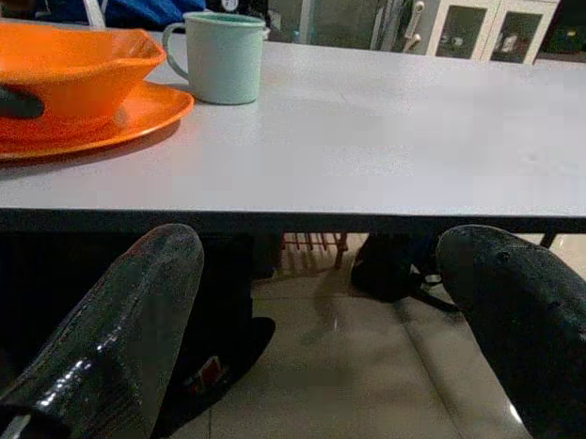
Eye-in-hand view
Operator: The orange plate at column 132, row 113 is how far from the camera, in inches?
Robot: Roughly 13 in.
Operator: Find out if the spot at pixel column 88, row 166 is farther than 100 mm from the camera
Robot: Yes.
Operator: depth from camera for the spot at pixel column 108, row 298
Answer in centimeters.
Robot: Roughly 6 cm.
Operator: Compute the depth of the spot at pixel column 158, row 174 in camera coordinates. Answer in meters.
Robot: Roughly 0.26 m.
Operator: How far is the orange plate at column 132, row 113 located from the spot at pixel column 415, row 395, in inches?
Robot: Roughly 36 in.
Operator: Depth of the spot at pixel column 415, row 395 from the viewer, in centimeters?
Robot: Roughly 94 cm.
